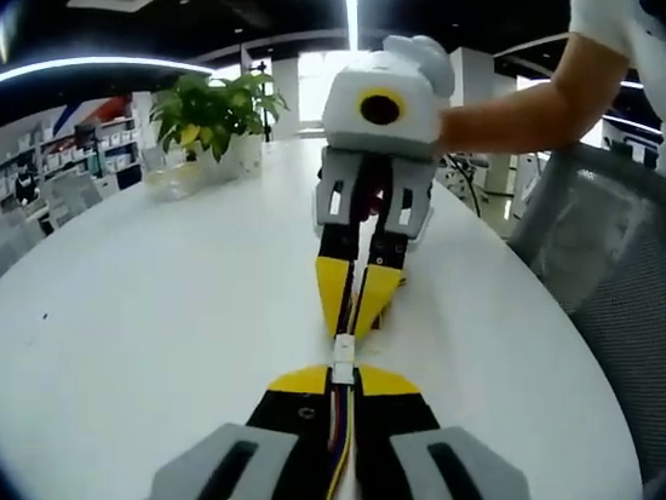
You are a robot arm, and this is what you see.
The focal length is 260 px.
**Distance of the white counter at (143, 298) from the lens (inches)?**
8.5 in

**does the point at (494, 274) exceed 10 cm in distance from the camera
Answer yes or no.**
yes

